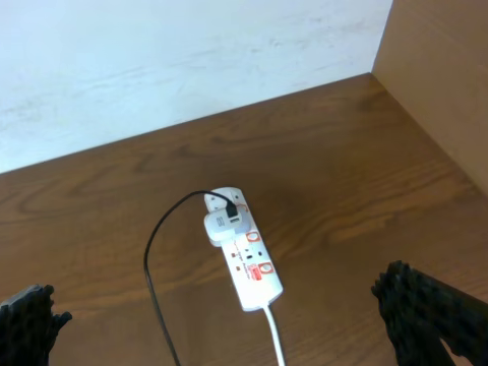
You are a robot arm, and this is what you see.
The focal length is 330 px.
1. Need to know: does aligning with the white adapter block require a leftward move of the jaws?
no
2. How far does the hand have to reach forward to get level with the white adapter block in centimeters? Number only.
30.0
